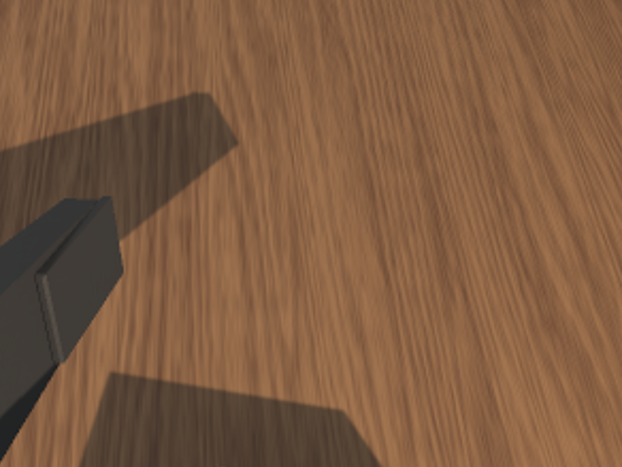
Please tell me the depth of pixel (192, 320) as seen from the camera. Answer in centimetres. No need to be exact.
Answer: 23
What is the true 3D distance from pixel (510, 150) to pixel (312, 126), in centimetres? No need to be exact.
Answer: 9
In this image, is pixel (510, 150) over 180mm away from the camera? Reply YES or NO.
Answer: YES.
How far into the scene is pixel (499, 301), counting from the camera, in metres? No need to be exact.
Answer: 0.25
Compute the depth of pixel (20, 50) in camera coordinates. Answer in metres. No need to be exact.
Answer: 0.26
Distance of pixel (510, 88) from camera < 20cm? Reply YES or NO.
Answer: NO.
